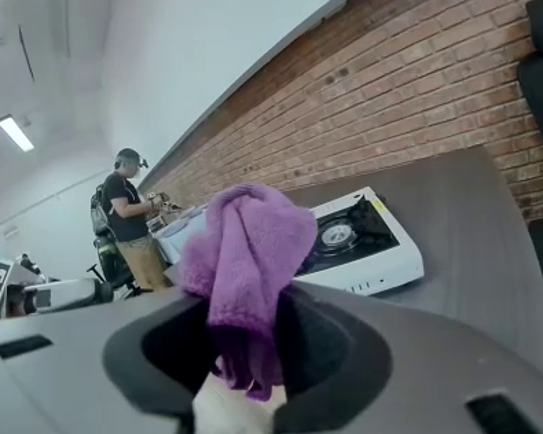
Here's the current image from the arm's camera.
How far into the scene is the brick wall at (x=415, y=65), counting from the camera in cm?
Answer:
About 54.4 cm.
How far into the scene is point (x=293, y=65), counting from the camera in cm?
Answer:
About 79.8 cm.
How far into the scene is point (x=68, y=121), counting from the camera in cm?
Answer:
About 247.1 cm.
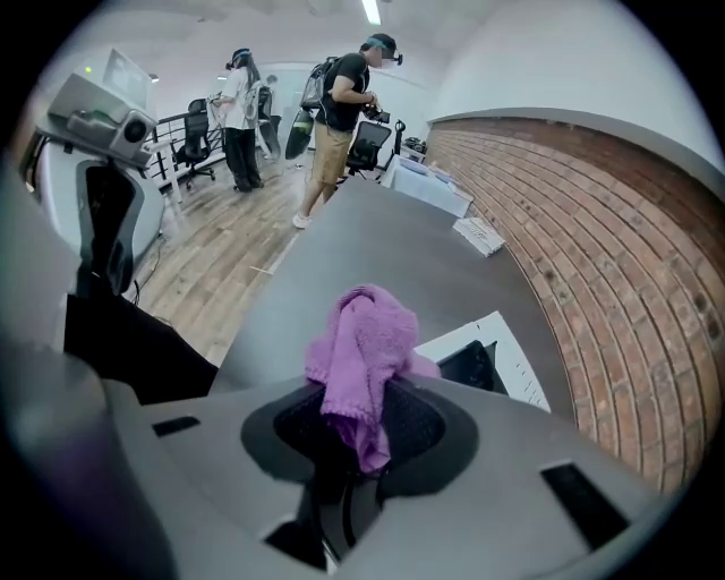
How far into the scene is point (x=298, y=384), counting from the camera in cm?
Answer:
About 8.0 cm.
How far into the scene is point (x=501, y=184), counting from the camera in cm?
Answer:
About 76.9 cm.
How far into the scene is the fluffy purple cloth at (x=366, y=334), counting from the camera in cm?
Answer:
About 9.7 cm.
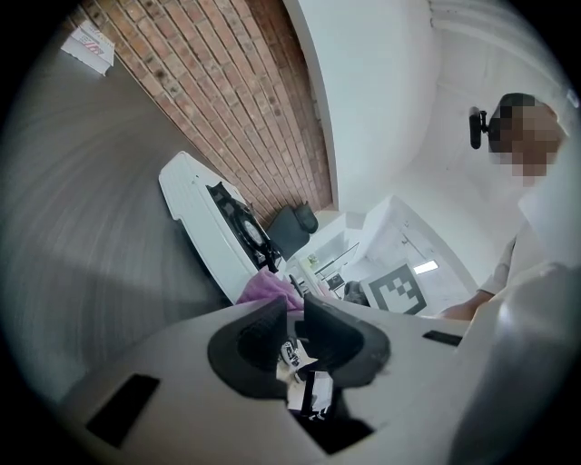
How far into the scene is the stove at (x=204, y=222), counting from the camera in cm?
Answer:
About 19.8 cm.
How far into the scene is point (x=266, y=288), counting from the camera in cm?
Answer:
About 16.9 cm.
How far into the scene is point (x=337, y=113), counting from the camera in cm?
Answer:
About 61.0 cm.
